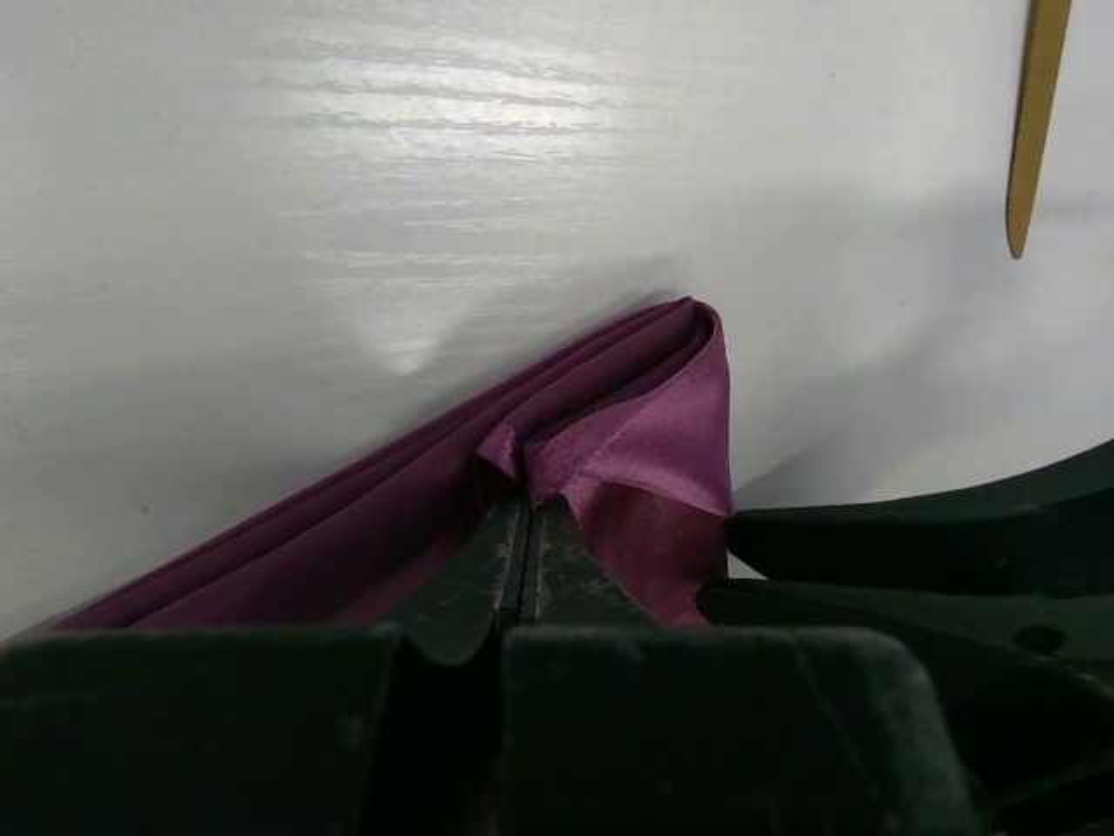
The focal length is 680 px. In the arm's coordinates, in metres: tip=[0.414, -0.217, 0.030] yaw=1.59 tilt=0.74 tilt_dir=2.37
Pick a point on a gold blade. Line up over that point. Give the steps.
Gold blade: at (1046, 35)
Spot straight below the gripper: (500, 474)
Error right in the picture ≈ 0.197 m
Error up in the picture ≈ 0.102 m
Picture right, in the arm's axes = (cos(yaw), sin(yaw)) = (cos(1.59), sin(1.59)) = (-0.019, 1.000)
Picture up, in the arm's axes = (-sin(yaw), cos(yaw)) = (-1.000, -0.019)
Move = error right · picture right + error up · picture up = 0.197 · (-0.019, 1.000) + 0.102 · (-1.000, -0.019) = (-0.106, 0.195) m
Goal = tip + move = (0.414, -0.217) + (-0.106, 0.195) = (0.308, -0.022) m
Length of the move = √((-0.106)² + 0.195²) = 0.222 m
Already lined up (within 0.02 m)? 0.222 ≥ 0.02, so no
